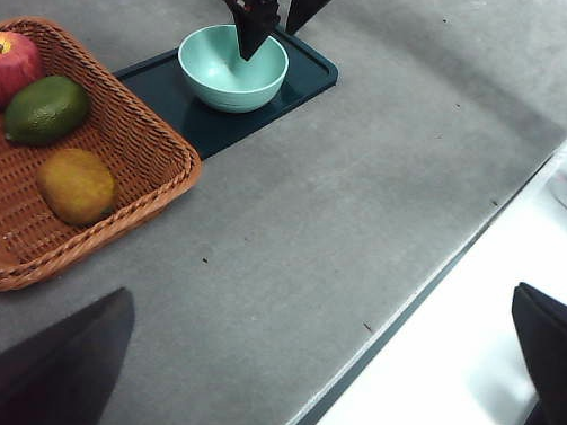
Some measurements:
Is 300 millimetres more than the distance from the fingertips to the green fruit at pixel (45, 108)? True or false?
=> false
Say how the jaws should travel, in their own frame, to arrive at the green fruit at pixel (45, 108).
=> left by 260 millimetres; down by 37 millimetres; forward by 364 millimetres
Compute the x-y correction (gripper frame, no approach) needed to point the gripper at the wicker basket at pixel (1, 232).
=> left by 277 millimetres; down by 128 millimetres
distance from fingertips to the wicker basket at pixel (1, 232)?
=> ~421 millimetres
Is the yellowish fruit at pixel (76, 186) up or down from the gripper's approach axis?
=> down
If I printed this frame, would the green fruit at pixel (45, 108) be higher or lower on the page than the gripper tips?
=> higher
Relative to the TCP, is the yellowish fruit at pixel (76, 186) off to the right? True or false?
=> false
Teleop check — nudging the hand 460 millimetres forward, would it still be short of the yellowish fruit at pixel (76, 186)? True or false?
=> false
